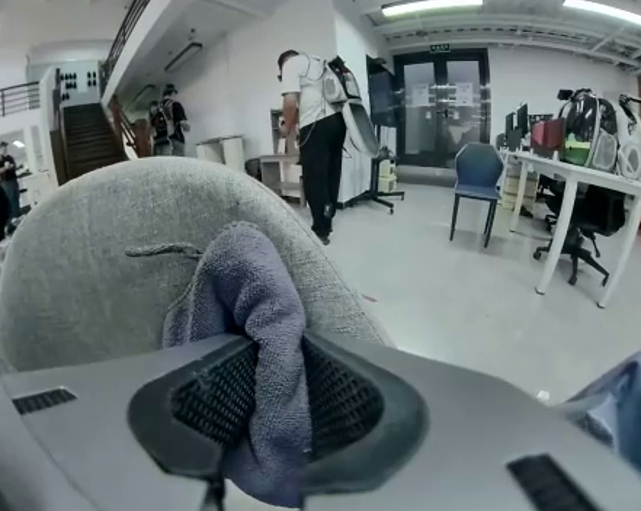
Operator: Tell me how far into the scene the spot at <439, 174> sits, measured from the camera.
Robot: Somewhere near 432 centimetres.
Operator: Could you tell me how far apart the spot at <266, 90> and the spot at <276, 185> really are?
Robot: roughly 142 centimetres
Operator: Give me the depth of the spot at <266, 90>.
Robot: 255 centimetres or so.
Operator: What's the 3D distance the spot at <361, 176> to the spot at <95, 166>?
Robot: It's about 504 centimetres.
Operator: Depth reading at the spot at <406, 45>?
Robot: Close to 305 centimetres.
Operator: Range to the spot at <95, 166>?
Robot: Roughly 273 centimetres.
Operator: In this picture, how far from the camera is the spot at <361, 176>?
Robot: The spot at <361, 176> sits about 315 centimetres away.
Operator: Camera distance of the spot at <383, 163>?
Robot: Approximately 324 centimetres.
